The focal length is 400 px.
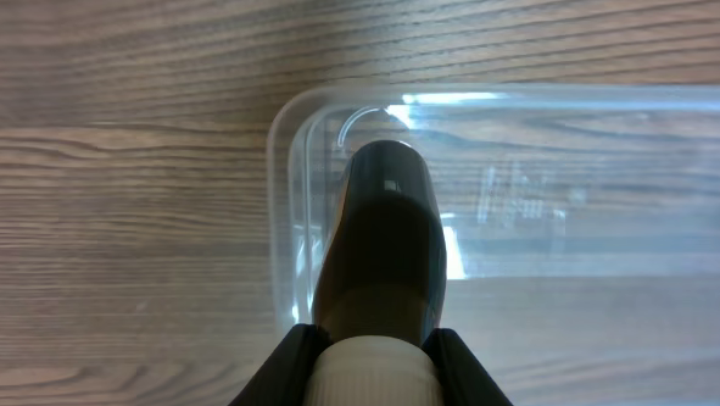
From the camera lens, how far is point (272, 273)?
248 mm

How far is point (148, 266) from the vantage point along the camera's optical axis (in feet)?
0.804

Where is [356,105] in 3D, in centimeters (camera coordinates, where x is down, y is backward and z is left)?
(-5.3, -21.4, 0.2)

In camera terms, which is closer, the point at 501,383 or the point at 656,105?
the point at 656,105

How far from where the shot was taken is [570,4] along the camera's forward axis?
0.650 feet

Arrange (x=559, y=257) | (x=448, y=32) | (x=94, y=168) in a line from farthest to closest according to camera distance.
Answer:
(x=559, y=257), (x=94, y=168), (x=448, y=32)

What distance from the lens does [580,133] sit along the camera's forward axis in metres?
0.221

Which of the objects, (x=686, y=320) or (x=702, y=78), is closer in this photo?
(x=702, y=78)

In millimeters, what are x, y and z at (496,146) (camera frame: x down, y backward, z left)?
(-32, -223, -78)

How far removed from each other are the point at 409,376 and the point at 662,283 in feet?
0.888

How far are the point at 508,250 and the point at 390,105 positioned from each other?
0.117 meters

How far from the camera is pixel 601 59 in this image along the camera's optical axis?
0.207 meters

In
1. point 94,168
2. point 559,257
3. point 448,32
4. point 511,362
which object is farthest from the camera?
point 511,362

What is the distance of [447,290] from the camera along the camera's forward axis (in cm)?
25.5

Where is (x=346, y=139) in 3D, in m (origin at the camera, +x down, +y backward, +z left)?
(-0.035, -0.221, 0.007)

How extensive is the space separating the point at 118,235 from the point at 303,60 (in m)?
0.151

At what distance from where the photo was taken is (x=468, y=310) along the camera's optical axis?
26.0 centimetres

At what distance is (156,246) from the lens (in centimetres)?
24.1

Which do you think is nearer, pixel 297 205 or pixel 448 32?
pixel 448 32

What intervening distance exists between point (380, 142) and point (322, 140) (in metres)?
0.032

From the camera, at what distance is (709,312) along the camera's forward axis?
0.266 meters

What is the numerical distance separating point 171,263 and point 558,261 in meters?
0.243

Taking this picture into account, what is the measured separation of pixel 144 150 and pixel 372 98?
0.128 m
